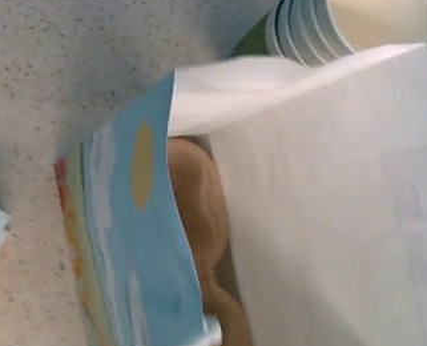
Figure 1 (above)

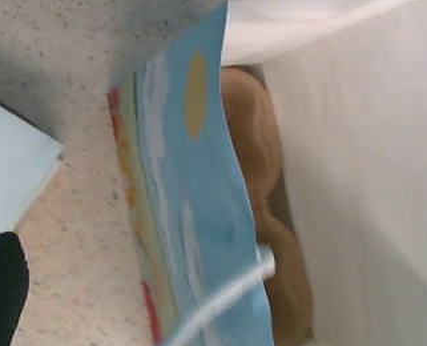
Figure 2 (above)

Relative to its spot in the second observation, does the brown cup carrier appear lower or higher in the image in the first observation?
Lower.
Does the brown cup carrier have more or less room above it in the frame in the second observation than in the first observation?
Less.
